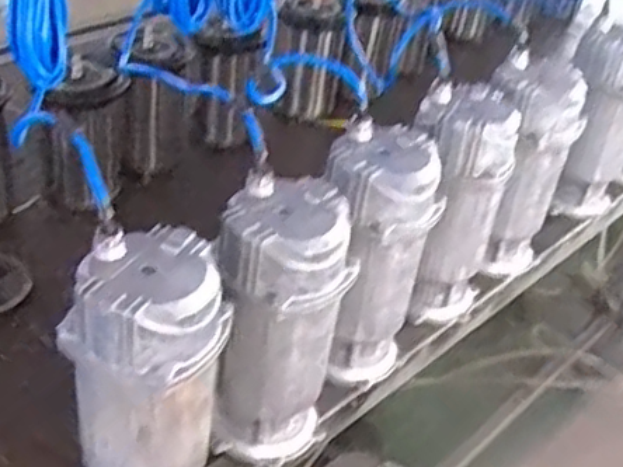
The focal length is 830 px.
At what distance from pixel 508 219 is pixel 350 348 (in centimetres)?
32.4

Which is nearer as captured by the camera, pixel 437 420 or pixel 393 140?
pixel 393 140

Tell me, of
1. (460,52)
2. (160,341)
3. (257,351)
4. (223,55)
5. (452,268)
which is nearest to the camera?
(160,341)

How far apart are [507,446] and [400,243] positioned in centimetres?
141.8

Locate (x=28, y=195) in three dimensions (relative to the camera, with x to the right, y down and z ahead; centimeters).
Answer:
(-42.5, -5.7, 121.7)

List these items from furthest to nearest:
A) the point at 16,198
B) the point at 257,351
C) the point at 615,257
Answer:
the point at 615,257
the point at 16,198
the point at 257,351

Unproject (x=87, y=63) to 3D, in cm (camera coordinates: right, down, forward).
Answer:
(-33.6, -25.5, 122.0)

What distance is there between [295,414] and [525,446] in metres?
1.390

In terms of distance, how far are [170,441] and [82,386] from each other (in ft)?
0.309

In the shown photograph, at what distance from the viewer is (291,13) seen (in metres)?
1.511

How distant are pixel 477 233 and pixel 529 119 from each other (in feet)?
0.534

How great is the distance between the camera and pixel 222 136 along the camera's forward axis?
1470 millimetres

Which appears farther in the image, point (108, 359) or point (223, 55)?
point (223, 55)

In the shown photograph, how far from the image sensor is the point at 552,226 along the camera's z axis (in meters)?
1.396

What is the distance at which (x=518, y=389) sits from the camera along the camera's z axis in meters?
2.010

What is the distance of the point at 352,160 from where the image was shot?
2.857ft

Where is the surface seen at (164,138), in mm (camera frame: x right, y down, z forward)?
(-248, -162, 1385)

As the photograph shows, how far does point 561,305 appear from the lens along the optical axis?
2.501 metres

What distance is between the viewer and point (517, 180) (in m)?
1.140

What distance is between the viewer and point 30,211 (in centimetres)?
123.0

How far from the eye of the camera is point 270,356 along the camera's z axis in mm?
799

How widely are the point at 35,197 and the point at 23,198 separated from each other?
0.019 metres

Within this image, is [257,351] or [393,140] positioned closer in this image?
[257,351]
